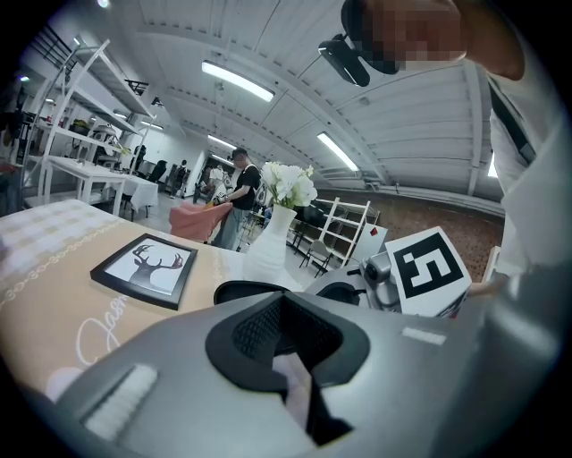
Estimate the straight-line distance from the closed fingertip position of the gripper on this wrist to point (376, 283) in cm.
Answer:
9.3

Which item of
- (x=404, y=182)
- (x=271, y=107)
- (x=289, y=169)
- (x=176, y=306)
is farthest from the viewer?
(x=404, y=182)

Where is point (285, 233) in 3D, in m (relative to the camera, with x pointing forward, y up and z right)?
(0.316, -0.016, 0.007)

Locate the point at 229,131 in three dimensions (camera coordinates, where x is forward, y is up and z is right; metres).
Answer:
(3.947, 3.285, -1.852)

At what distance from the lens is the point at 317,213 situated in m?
4.243

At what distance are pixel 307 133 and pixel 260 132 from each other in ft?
4.362

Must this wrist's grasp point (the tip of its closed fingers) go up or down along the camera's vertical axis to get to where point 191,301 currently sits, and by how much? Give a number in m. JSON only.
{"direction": "down", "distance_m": 0.074}

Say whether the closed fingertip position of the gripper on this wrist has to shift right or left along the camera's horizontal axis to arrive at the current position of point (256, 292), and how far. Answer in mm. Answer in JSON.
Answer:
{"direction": "left", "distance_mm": 58}

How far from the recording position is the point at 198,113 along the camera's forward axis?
118.93 inches

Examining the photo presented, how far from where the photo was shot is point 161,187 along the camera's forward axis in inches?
173.30

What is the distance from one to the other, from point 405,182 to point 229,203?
4.044m

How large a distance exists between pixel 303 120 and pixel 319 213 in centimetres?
267.6

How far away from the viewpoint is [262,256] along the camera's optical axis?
29.1 centimetres

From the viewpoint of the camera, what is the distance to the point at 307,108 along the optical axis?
196.4 cm

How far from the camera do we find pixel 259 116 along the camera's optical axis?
8.996 ft

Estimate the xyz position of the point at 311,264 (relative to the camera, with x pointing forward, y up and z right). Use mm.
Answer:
(3904, -1138, 862)

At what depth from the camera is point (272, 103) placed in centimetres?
216.3

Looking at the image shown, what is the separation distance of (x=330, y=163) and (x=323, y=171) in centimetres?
44.7

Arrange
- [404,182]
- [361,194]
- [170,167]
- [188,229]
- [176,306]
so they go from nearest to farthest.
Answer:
[176,306] < [188,229] < [404,182] < [361,194] < [170,167]

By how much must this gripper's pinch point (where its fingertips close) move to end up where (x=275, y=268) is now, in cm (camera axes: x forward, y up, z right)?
(18.9, -4.3, -2.4)

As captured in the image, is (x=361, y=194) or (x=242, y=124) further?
(x=361, y=194)

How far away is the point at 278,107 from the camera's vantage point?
225.6cm

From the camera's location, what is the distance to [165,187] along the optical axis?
4506 mm

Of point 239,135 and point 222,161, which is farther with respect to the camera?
point 222,161

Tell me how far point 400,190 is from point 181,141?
24.727 feet

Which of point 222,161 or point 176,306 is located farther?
point 222,161

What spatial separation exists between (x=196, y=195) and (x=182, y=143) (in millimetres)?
3400
